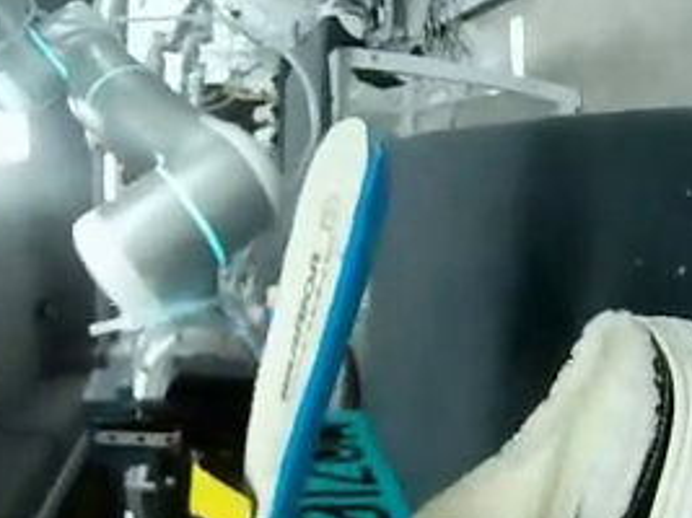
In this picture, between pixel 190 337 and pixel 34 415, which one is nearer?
pixel 190 337

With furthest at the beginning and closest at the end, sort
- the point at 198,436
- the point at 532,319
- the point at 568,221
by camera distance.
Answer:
the point at 532,319 > the point at 568,221 > the point at 198,436

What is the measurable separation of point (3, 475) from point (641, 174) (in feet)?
14.772

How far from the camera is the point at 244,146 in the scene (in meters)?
0.434

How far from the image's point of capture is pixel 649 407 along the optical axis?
16.3 cm

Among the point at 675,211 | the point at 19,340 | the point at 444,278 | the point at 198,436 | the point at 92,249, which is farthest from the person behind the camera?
the point at 19,340

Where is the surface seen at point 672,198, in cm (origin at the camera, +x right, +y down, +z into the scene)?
(15.0, -3.4, 21.7)

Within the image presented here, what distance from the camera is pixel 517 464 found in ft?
0.729

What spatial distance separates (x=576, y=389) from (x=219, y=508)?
0.157 m

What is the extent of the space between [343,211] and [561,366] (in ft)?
0.687

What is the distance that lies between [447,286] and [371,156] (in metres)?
0.365

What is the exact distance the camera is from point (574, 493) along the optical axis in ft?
0.779

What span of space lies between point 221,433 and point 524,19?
180.3cm

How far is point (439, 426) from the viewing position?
48.6cm

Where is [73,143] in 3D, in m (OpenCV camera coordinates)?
(-2.379, -1.132, 4.461)

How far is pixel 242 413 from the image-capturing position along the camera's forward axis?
0.289 metres

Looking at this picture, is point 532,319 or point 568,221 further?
point 532,319

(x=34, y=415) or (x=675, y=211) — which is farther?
(x=34, y=415)

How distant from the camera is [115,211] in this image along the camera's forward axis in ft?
1.336

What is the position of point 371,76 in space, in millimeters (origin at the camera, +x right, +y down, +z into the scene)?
(82, -471, 1364)

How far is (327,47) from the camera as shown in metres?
1.279

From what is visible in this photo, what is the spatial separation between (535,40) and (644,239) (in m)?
1.630

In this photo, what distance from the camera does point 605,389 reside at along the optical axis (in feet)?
0.688
